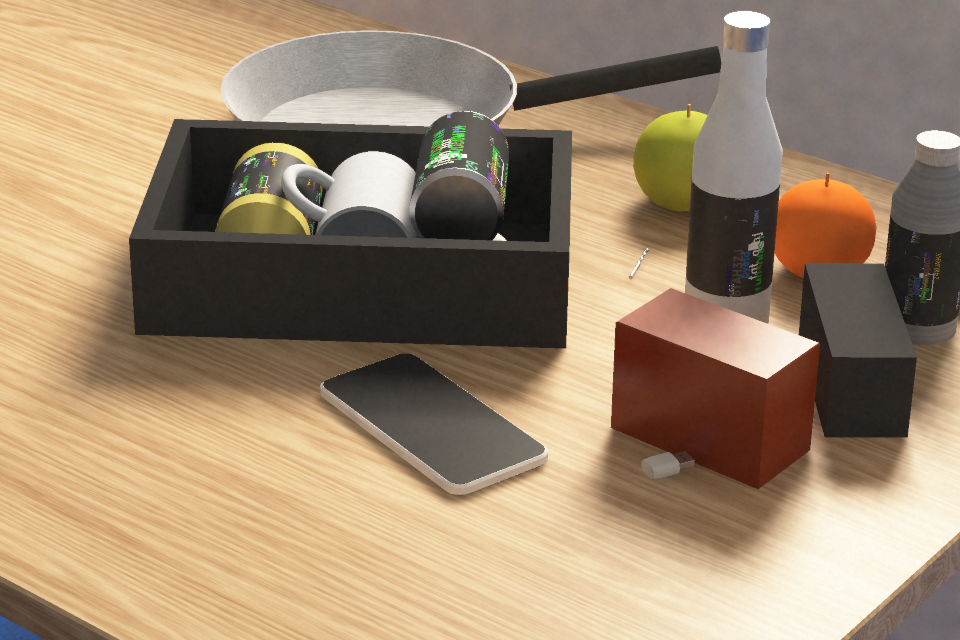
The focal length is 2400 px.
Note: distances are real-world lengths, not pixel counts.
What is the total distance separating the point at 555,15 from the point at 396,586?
1045mm

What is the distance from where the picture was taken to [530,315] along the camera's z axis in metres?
1.647

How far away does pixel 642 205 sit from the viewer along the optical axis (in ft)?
6.094

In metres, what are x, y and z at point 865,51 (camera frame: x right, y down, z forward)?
(0.343, -0.239, 2.132)

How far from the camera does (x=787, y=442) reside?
151.4cm

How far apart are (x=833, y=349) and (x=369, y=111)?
59.1 centimetres

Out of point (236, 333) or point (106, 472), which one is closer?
point (106, 472)

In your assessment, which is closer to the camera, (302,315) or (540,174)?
(302,315)

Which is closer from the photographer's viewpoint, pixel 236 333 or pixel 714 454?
pixel 714 454

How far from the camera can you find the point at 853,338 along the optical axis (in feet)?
5.093

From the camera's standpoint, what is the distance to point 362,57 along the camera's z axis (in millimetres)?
2043

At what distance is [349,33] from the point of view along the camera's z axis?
6.698 feet

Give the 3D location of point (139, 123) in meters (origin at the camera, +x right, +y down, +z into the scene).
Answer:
(-0.281, -0.162, 1.981)

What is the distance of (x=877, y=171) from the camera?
217.2 cm

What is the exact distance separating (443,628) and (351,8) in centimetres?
125.0

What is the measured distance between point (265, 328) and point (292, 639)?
35.1 cm

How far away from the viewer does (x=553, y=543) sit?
1448 millimetres

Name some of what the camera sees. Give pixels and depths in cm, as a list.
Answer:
- bottle [736,180]: 160.0 cm
- USB stick [666,464]: 151.0 cm
